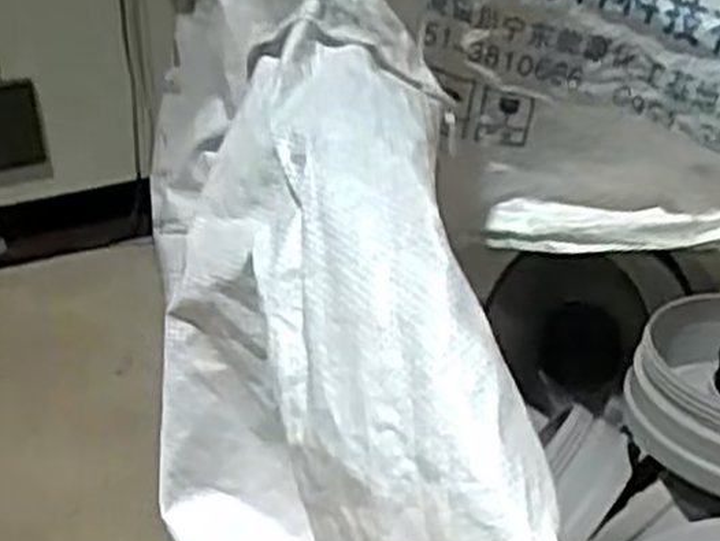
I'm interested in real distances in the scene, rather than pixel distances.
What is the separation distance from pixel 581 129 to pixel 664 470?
227mm

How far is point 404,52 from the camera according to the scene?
556mm

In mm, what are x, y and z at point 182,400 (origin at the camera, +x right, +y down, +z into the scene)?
(-90, 66, 547)

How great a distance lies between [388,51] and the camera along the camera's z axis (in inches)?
21.78

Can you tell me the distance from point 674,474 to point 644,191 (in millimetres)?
201

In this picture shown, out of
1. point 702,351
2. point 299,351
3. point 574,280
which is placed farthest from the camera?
point 574,280

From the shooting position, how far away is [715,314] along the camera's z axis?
66.0cm

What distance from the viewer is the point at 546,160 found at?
72.4 cm

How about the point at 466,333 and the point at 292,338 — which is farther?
the point at 292,338

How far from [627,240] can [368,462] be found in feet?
1.112

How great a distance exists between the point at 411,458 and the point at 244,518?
0.594 feet

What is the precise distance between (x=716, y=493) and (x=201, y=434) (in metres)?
0.275

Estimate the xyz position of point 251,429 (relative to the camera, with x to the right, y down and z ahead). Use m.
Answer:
(-0.055, 0.080, 0.543)

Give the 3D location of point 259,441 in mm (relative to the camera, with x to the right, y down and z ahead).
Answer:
(-51, 87, 544)

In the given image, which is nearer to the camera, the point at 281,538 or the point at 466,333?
the point at 466,333

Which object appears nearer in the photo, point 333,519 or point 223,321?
point 333,519

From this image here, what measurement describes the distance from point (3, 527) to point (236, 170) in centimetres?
108.1

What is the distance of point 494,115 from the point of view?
710mm

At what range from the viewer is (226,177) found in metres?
0.521

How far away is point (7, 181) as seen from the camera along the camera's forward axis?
211.0 centimetres

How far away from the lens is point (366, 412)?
0.410m

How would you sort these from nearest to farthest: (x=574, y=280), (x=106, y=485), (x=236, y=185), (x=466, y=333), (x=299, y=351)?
(x=466, y=333)
(x=299, y=351)
(x=236, y=185)
(x=574, y=280)
(x=106, y=485)

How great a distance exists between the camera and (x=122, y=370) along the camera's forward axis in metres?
1.767
